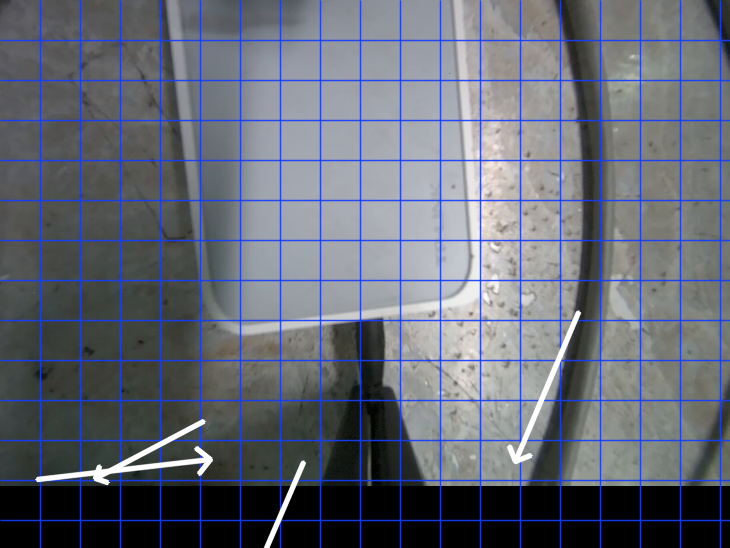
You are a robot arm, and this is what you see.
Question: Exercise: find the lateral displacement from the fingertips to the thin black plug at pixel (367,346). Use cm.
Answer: 0.1 cm right

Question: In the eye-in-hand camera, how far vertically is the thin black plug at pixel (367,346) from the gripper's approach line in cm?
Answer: 1.7 cm up

